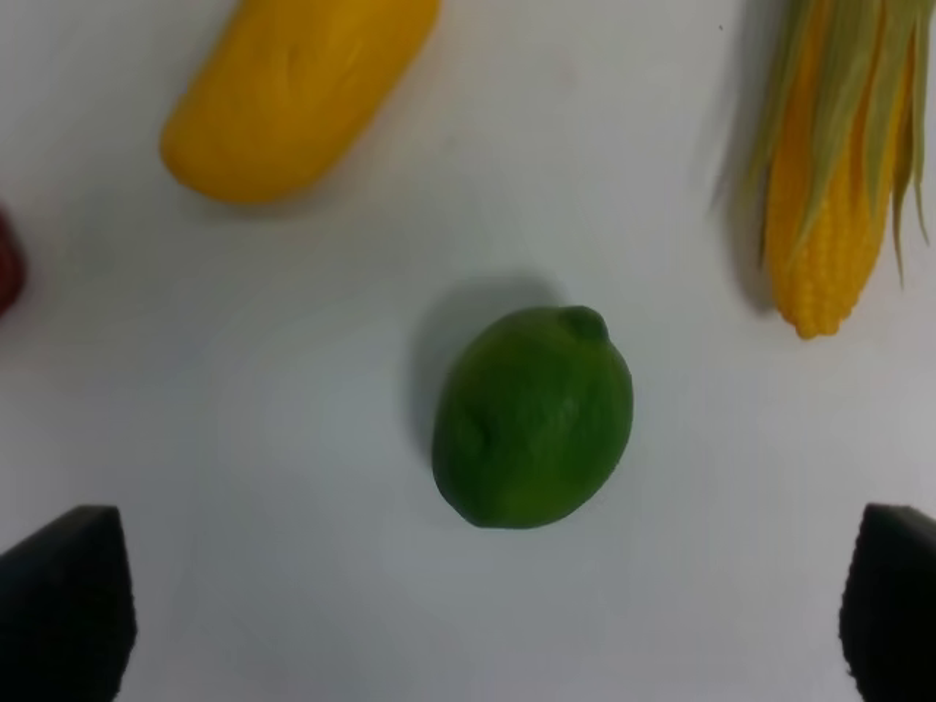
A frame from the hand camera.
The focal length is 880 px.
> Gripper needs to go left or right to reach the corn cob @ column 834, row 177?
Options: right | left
right
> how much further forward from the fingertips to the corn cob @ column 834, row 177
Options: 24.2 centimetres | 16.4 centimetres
16.4 centimetres
